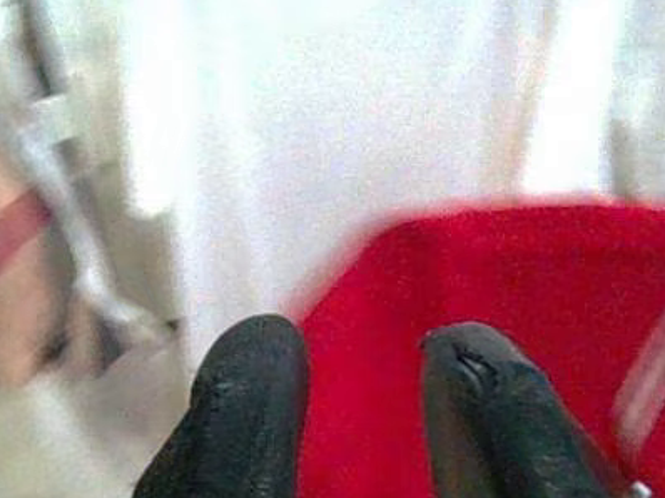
Say the depth of point [281, 55]. Tell me briefly. The camera sees point [281, 55] at a depth of 49.9 cm.
what is the distance from camera to point [488, 91] minus the distance to point [231, 488]
Tell me briefly. With point [231, 488] set to zero depth, point [488, 91] sits at 41.0 cm.
In terms of distance to the camera, which is greater: point [570, 10] or point [435, 137]? Tell me briefly. Seen from the camera, of point [570, 10] and point [435, 137] the further one is point [435, 137].
From this vantage point, how far off is point [303, 69]? Tell me briefly. In camera coordinates, point [303, 69] has a depth of 50.1 cm.
Checking: how far is point [283, 34] from my camera right now? Tell me briefly. The z-distance from the camera to point [283, 34] is 48.9 cm.
Kindly provide the distance between point [570, 10] and point [281, 55]. Tell me briefly. The actual distance between point [570, 10] and point [281, 55] is close to 19.4 cm.
Tell me the distance between point [303, 69] and point [488, 91]. Tell me briefly. Point [303, 69] and point [488, 91] sit about 13.1 cm from each other.
